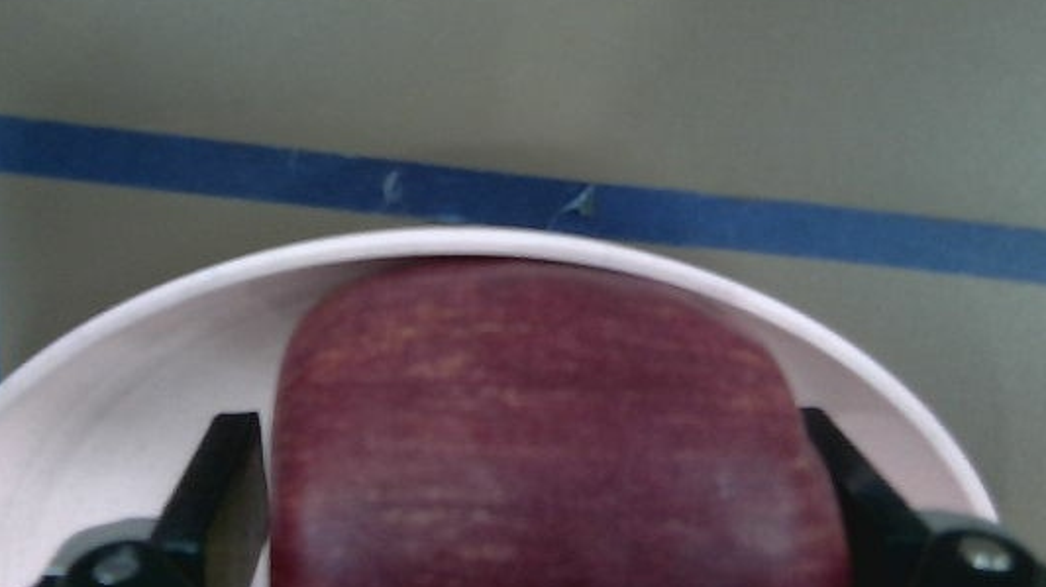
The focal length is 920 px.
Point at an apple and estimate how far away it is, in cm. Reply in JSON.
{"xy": [548, 478], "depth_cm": 10.0}
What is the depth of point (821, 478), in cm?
11.2
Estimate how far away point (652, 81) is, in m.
0.143
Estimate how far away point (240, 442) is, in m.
0.132
